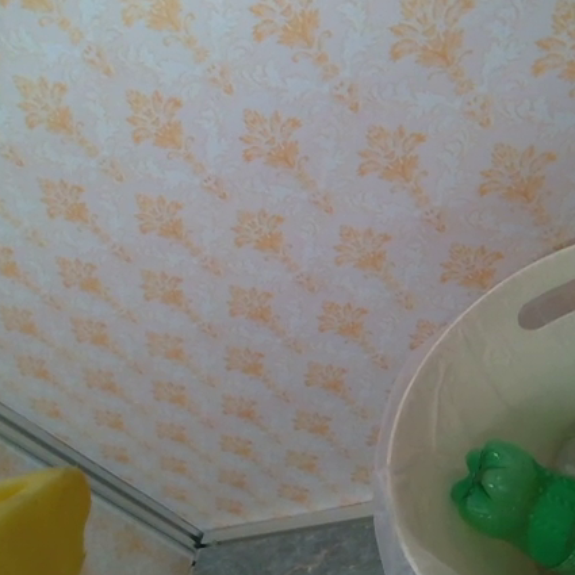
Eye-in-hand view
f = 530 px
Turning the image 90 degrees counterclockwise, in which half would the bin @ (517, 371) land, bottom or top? Top.
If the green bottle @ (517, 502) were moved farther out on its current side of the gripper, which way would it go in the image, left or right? Right.
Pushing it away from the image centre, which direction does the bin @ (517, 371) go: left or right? Right.
